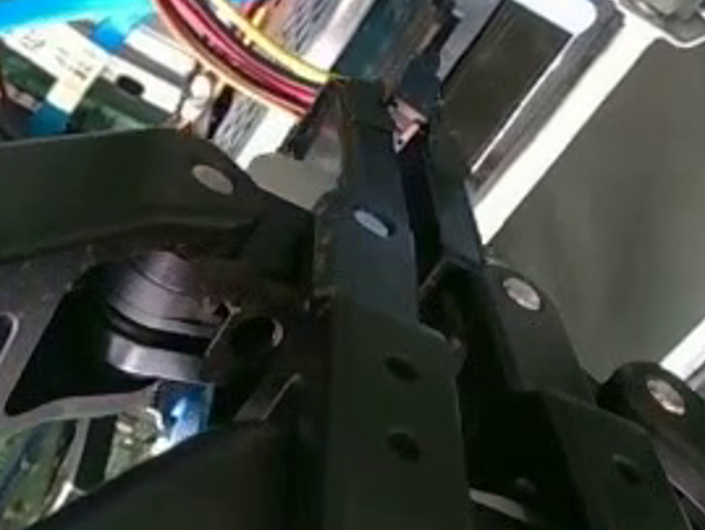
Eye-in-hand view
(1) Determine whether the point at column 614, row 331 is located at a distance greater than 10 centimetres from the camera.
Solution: Yes
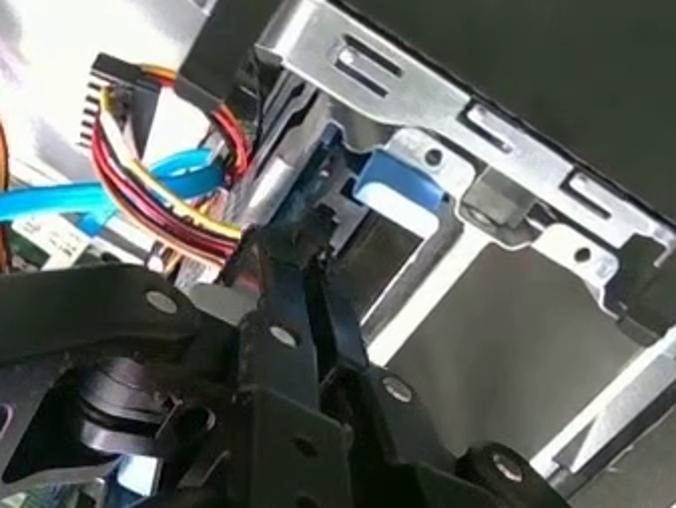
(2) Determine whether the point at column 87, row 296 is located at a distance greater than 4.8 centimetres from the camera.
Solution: Yes
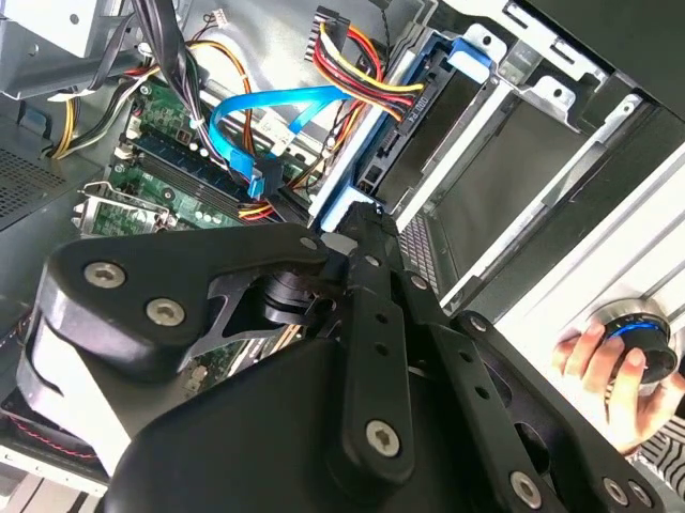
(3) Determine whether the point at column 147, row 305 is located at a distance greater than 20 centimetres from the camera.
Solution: No
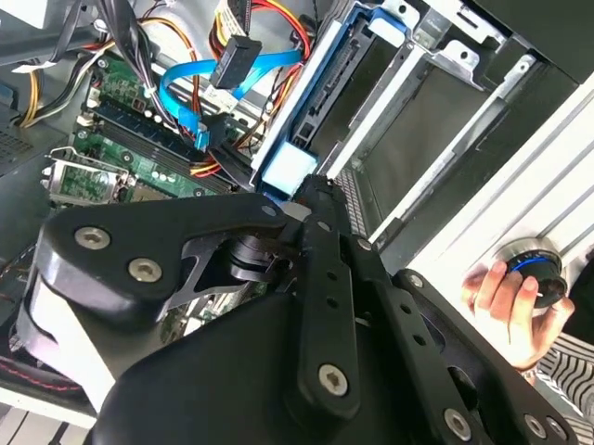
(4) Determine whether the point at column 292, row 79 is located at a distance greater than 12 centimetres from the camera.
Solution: Yes
